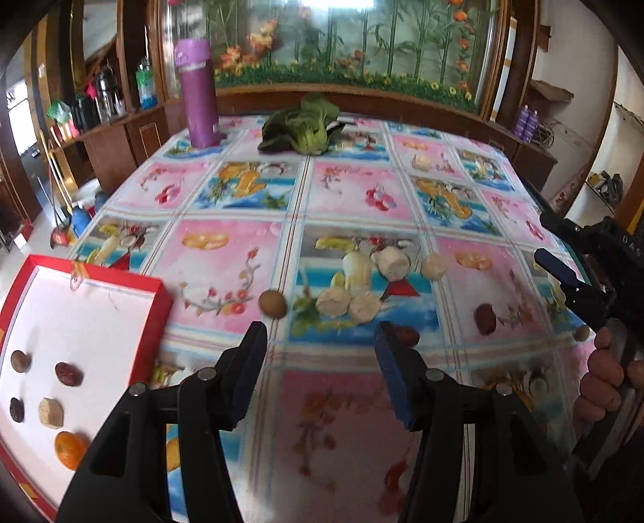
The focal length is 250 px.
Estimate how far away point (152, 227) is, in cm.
24.8
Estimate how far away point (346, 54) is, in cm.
88.9
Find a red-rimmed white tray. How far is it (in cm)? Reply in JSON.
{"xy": [161, 300], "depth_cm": 16.5}
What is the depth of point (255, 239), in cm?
24.0
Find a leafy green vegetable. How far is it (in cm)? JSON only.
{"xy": [302, 129], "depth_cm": 32.8}
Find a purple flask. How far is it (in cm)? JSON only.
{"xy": [197, 93], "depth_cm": 31.7}
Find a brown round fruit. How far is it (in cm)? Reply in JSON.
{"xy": [273, 305], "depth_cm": 17.5}
